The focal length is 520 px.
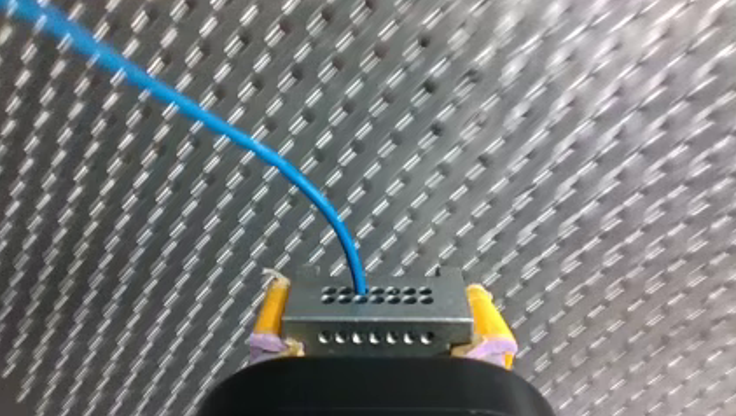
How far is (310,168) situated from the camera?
26.7 cm

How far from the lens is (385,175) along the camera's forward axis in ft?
0.86

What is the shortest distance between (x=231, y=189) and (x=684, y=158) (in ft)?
0.73

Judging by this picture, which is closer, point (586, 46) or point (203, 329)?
point (586, 46)

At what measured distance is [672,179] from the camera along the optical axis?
250 millimetres

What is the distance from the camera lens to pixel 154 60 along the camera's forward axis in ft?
0.83

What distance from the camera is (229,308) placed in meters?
0.30

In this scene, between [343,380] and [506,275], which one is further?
[506,275]

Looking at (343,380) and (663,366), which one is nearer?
(343,380)

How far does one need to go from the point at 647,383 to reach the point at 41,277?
1.166 feet

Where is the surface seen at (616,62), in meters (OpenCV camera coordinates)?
(0.109, -0.064, 0.233)

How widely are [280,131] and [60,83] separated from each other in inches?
4.38

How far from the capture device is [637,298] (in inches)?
10.90

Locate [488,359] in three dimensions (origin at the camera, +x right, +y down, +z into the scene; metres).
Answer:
(0.026, 0.032, 0.112)

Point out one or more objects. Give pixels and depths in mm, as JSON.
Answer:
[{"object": "connector", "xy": [378, 301], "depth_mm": 119}]

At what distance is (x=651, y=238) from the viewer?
26.2 centimetres

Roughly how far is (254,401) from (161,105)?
219 mm

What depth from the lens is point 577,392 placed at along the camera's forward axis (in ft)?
0.99
